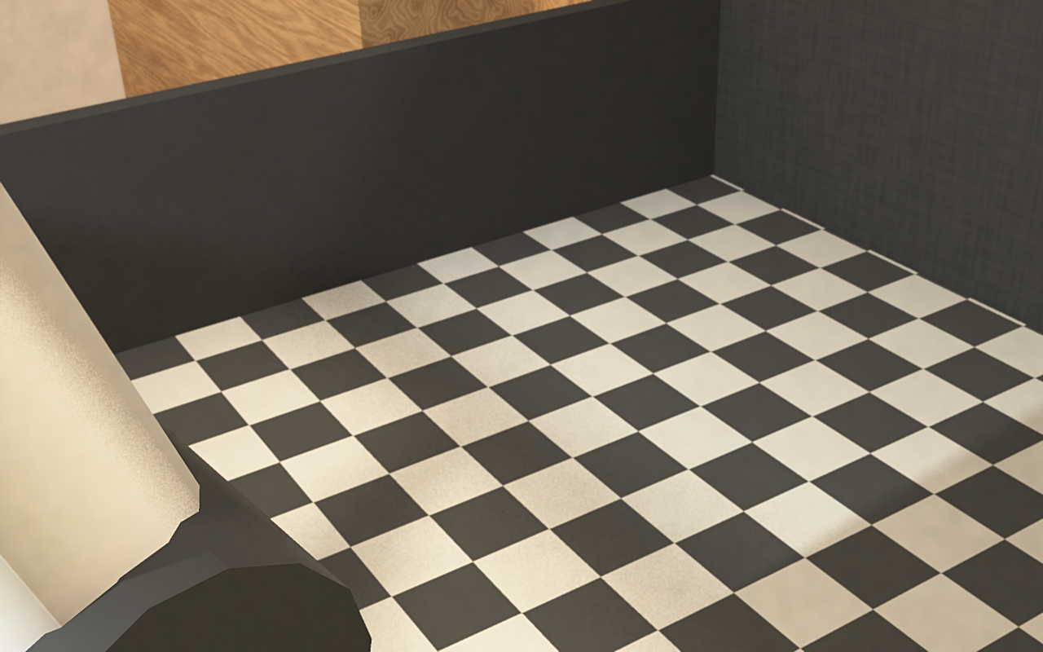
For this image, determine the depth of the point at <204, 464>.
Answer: Roughly 39.6 centimeters.
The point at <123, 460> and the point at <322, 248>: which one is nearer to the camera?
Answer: The closer one is the point at <123, 460>.
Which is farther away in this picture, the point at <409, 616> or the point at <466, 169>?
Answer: The farther one is the point at <466, 169>.
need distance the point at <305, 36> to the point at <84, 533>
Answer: They're about 94.6 centimeters apart.
